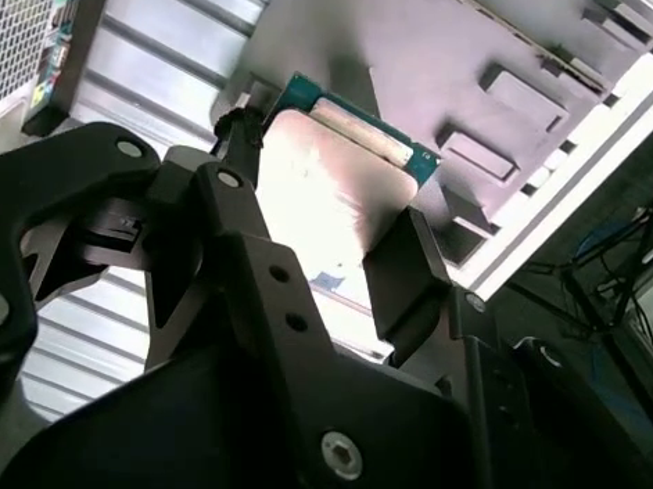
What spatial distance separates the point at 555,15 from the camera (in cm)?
33.7

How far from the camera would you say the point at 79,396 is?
1.743ft

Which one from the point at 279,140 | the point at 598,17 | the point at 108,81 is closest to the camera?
the point at 279,140

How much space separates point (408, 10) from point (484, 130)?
0.10 m

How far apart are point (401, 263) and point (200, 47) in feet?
0.84

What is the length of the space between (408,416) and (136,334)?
0.45 metres

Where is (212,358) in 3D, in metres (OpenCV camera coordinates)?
(-0.016, 0.016, 0.077)

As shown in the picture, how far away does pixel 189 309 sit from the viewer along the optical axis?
9.6 cm

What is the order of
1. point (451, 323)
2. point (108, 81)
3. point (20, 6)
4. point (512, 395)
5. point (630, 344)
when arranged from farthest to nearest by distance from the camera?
1. point (630, 344)
2. point (108, 81)
3. point (20, 6)
4. point (451, 323)
5. point (512, 395)

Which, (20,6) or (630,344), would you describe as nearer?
(20,6)

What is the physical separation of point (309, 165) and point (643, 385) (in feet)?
3.60

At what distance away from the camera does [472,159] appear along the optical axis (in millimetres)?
379

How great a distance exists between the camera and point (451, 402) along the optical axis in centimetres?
9.3

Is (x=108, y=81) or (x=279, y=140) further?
(x=108, y=81)

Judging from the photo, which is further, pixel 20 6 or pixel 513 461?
pixel 20 6

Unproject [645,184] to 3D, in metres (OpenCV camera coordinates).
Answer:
(0.761, -0.144, 1.360)

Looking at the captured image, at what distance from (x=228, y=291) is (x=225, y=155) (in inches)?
2.10

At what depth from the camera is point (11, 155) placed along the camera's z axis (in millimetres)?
86

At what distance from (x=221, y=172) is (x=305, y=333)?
0.163 ft

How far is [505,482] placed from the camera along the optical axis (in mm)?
75

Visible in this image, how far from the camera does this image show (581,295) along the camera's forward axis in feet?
4.18

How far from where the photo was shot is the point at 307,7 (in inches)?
13.06

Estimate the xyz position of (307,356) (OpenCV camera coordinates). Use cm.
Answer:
(-0.3, 1.5, 7.6)
